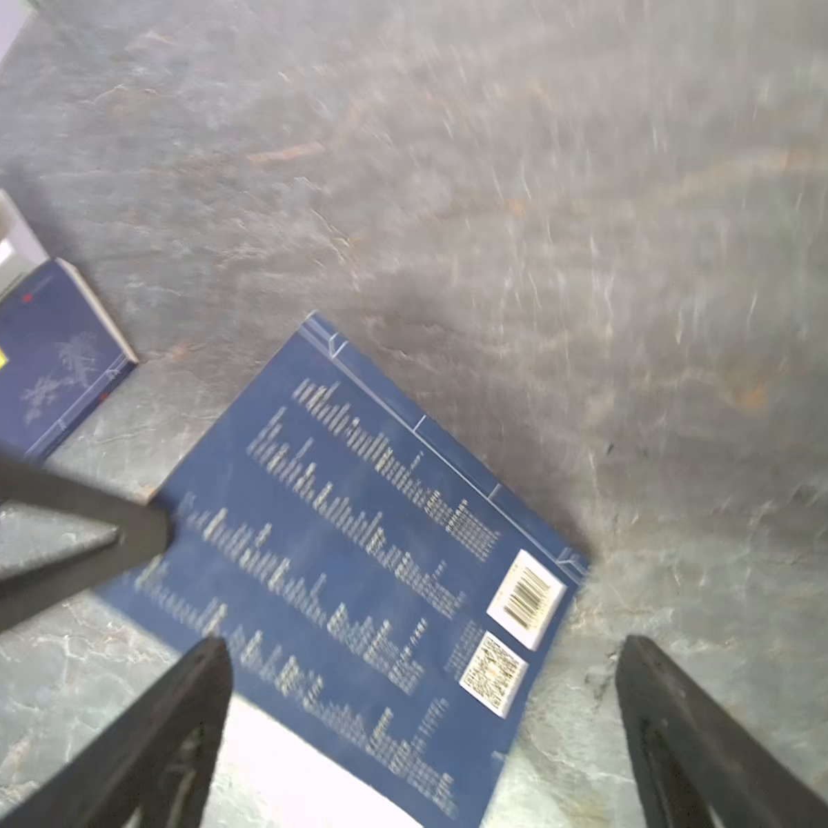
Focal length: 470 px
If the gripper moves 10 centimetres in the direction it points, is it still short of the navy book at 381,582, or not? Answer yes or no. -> no
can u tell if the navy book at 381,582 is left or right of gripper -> left
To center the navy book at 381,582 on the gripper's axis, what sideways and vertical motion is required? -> 1.6 centimetres left / 6.7 centimetres down
